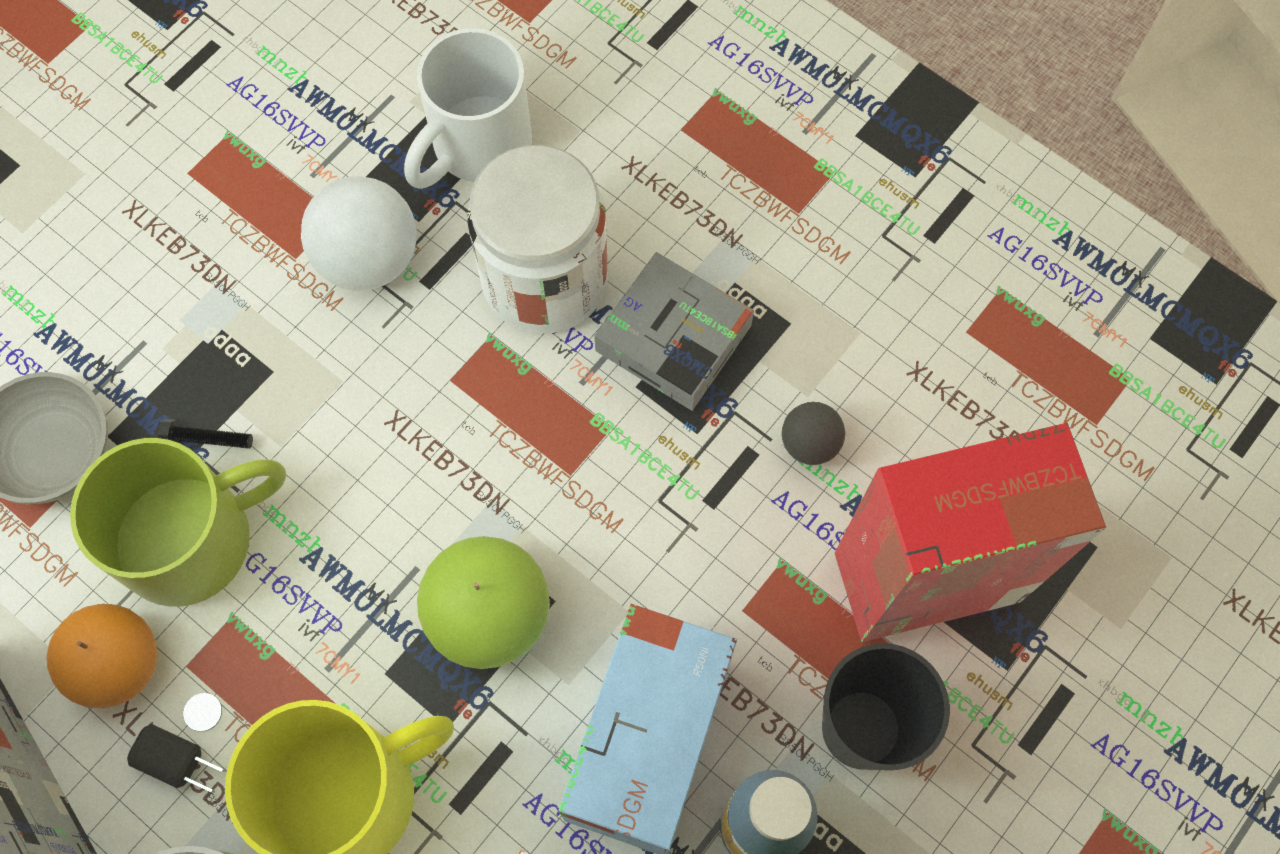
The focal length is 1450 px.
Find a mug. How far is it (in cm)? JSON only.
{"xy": [325, 780], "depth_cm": 85.5}
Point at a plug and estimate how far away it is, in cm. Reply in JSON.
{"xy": [166, 757], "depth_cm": 84.5}
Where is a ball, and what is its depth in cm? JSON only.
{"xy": [813, 433], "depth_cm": 89.2}
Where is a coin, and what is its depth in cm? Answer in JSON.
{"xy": [202, 712], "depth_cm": 87.0}
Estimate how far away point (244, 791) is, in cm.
78.7
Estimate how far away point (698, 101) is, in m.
1.014
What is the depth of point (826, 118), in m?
1.010
